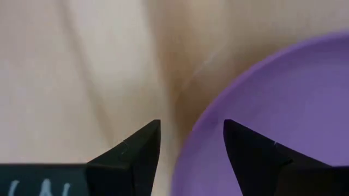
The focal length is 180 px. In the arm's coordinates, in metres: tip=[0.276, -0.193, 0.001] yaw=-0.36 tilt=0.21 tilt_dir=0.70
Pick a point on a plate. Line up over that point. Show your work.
Plate: at (272, 93)
Spot straight below the gripper: (189, 125)
Gap right in the picture ≈ 0.054 m
Gap up in the picture ≈ 0.021 m
Picture right, in the arm's axes = (cos(yaw), sin(yaw)) = (cos(-0.36), sin(-0.36)) = (0.936, -0.352)
Picture up, in the arm's axes = (-sin(yaw), cos(yaw)) = (0.352, 0.936)
Move = gap right · picture right + gap up · picture up = 0.054 · (0.936, -0.352) + 0.021 · (0.352, 0.936) = (0.058, 0.001) m
New position = tip + move = (0.276, -0.193) + (0.058, 0.001) = (0.334, -0.192) m
Length of the move = √(0.058² + 0.001²) = 0.058 m
Lined up already (within 0.02 m)? 0.058 ≥ 0.02, so no
